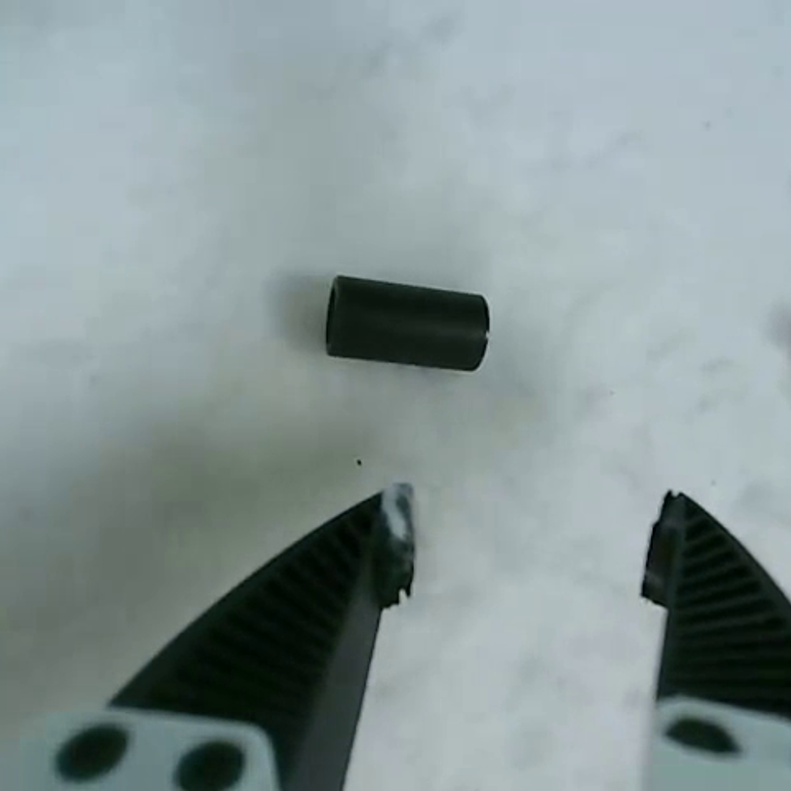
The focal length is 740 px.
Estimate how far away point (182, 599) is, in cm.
15.0
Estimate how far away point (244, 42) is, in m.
0.179
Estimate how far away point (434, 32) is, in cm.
19.7
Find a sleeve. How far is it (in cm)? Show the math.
Location: (406, 323)
Endpoints: (326, 315), (488, 335)
Size in the image = √((488 - 326)² + (335 - 315)²) = 163 px
Physical size ≈ 3.7 cm
Distance = focal length × physical size / size in the image = 740 × 3.7 / 163 = 16.8 cm
